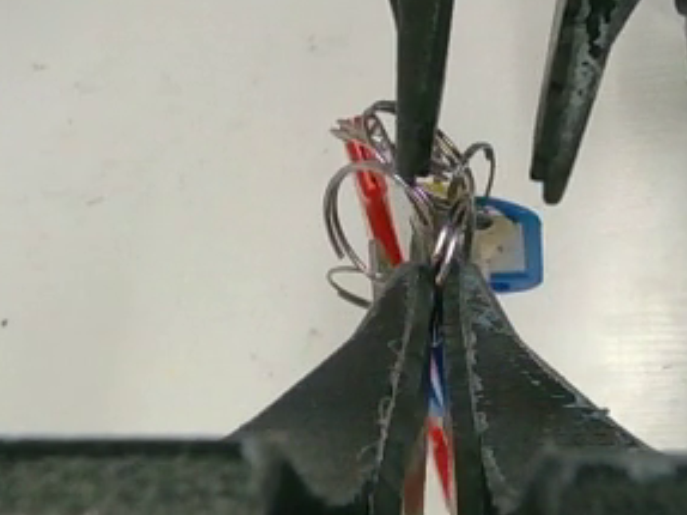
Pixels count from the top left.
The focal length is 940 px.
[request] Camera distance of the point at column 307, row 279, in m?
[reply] Approx. 0.596 meters.
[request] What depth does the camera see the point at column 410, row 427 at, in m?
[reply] Approx. 0.086 meters.
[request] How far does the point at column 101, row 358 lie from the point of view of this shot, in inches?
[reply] Approx. 24.8 inches.
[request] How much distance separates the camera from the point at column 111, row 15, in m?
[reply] Approx. 0.758 meters.
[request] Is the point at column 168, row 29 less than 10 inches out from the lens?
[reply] No.
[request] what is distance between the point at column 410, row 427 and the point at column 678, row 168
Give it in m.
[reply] Approx. 0.493 meters.
